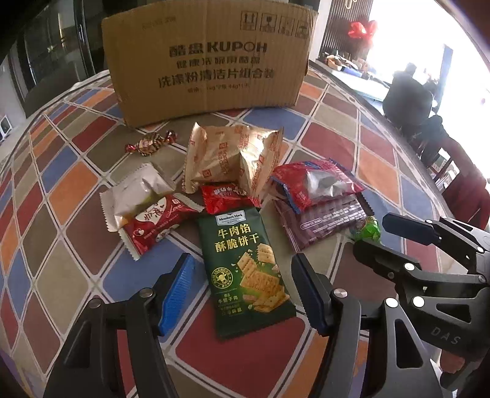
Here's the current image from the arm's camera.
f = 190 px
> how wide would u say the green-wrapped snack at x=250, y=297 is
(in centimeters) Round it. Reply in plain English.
The real width of the green-wrapped snack at x=250, y=297 is roughly 5 cm.
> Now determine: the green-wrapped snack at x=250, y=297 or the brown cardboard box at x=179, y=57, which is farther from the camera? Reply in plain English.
Between the green-wrapped snack at x=250, y=297 and the brown cardboard box at x=179, y=57, the more distant from the lens is the brown cardboard box.
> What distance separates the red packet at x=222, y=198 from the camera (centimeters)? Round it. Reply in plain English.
The red packet at x=222, y=198 is at a depth of 14 cm.
